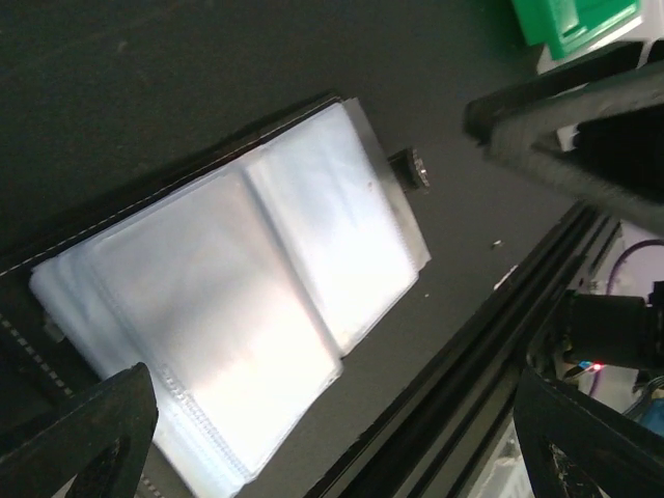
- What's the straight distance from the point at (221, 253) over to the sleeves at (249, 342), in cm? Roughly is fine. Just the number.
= 3
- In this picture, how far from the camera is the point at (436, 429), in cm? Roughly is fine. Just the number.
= 24
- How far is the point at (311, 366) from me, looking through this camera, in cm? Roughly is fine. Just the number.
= 16
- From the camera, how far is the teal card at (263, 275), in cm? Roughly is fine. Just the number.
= Not in this picture
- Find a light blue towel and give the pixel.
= Not in the image
